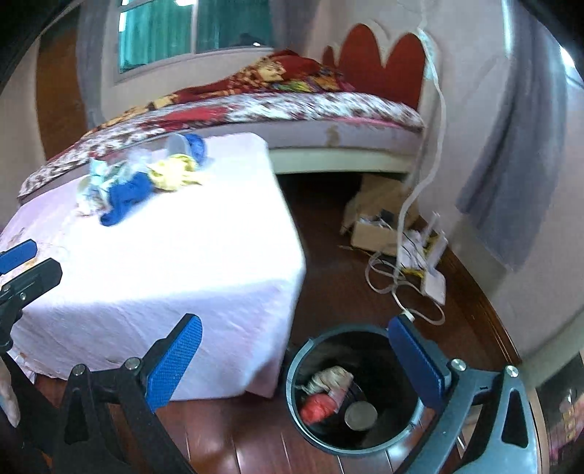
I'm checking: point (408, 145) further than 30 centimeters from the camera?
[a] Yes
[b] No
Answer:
a
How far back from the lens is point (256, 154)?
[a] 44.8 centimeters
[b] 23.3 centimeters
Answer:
a
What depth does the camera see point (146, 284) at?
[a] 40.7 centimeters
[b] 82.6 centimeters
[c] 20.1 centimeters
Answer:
c
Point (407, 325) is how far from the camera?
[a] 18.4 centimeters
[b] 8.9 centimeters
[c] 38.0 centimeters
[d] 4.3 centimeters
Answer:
b
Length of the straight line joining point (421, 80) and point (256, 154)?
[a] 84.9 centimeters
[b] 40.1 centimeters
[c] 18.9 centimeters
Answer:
a
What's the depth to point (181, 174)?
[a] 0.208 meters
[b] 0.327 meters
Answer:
b
